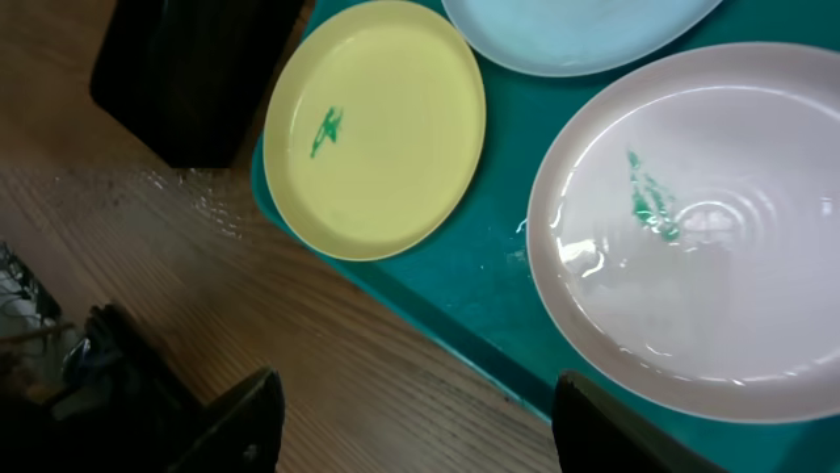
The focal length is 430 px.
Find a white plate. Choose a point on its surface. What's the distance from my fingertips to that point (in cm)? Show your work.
Where the fingertips would meet: at (415, 391), depth ≈ 9.5 cm
White plate: at (684, 209), depth ≈ 23.1 cm
Ahead = object depth - fingertip depth = 23.1 - 9.5 = 13.6 cm
Right of the fingertips ≈ 14.6 cm
Down from the fingertips ≈ -4.9 cm
Distance = sqrt(ahead^2 + right^2 + down^2) = sqrt(13.6^2 + 14.6^2 + (-4.9)^2) = 20.5 cm
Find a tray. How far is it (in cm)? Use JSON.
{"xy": [456, 284], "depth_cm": 29.2}
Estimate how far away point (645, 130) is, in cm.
23.8
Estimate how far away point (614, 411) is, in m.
0.071
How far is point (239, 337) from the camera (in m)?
0.382
